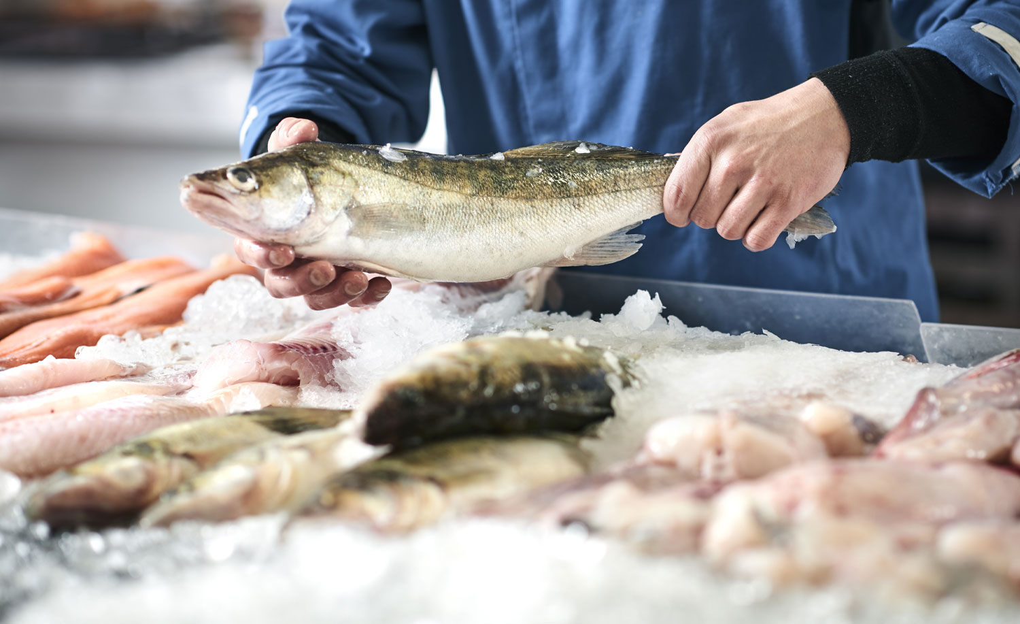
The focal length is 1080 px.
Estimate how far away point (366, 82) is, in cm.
112.8
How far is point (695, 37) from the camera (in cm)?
101.3
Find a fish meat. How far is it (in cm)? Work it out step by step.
Location: (446, 207)
Edges: (181, 197), (828, 218)
Apparent size = sqrt((828 - 181)^2 + (218 - 197)^2) = 647 px
True size ≈ 47.0 cm
Depth = focal length * true size / apparent size = 1080 * 47.0 / 647 = 78.5 cm
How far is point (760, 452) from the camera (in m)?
0.543
